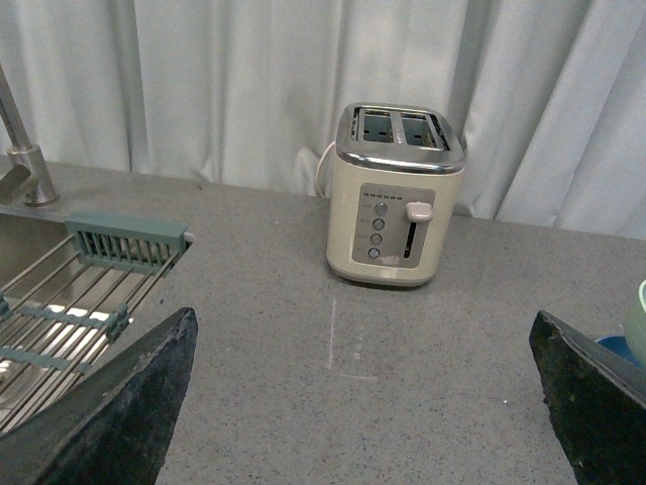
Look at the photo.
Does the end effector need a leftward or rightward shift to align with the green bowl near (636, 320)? right
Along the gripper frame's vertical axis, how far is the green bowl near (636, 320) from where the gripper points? down by 6.1 inches
